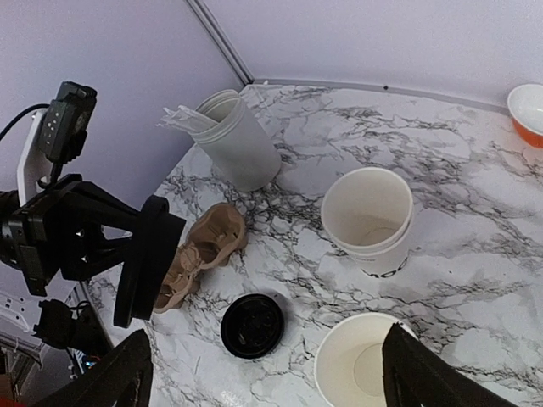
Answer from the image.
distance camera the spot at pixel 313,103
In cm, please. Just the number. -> 59.6
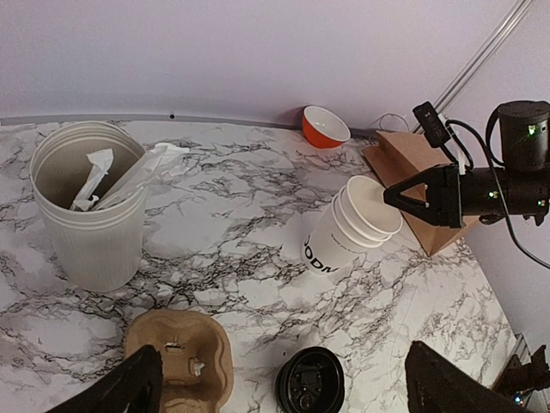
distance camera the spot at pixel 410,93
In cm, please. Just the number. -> 72.2
